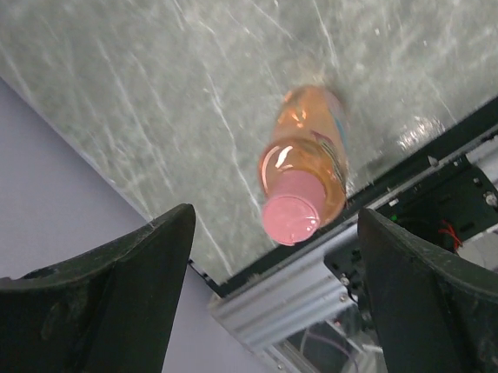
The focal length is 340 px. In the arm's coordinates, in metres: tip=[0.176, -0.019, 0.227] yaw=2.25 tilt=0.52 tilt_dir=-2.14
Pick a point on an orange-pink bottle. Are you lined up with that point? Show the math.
Orange-pink bottle: at (302, 164)
Where the gripper would land: (290, 183)
Gap right in the picture ≈ 0.004 m
Gap up in the picture ≈ 0.003 m
Picture right, in the arm's axes = (cos(yaw), sin(yaw)) = (cos(2.25), sin(2.25)) = (-0.628, 0.778)
Picture up, in the arm's axes = (-sin(yaw), cos(yaw)) = (-0.778, -0.628)
Move = gap right · picture right + gap up · picture up = 0.004 · (-0.628, 0.778) + 0.003 · (-0.778, -0.628) = (-0.005, 0.001) m
Target = tip + move = (0.176, -0.019) + (-0.005, 0.001) = (0.171, -0.018) m
Distance to move = √((-0.005)² + 0.001²) = 0.005 m
Lined up (within 0.02 m)? 0.005 < 0.02, so yes
